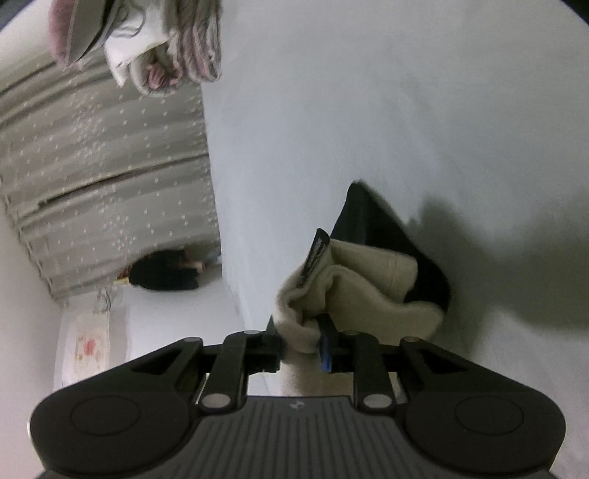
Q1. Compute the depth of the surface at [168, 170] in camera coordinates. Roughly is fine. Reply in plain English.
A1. It's about 2.2 metres away.

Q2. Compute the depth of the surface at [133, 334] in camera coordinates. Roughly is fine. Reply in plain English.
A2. It's about 2.3 metres away.

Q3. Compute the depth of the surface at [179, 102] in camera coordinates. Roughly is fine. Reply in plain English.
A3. It's about 1.9 metres away.

